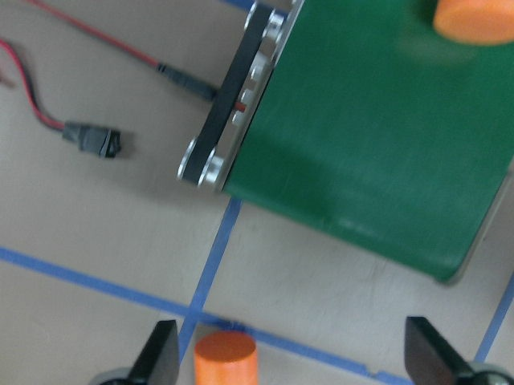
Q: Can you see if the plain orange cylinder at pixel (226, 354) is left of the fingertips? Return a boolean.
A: True
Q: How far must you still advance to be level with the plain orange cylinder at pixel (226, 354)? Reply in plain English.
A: Projected onto the approach axis, the distance from the fingertips to the plain orange cylinder at pixel (226, 354) comes to 9.3 cm.
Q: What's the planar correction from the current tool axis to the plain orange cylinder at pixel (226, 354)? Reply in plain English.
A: To line the gripper up with the plain orange cylinder at pixel (226, 354) in its own frame, it should move 3.6 cm left and 6.6 cm down.
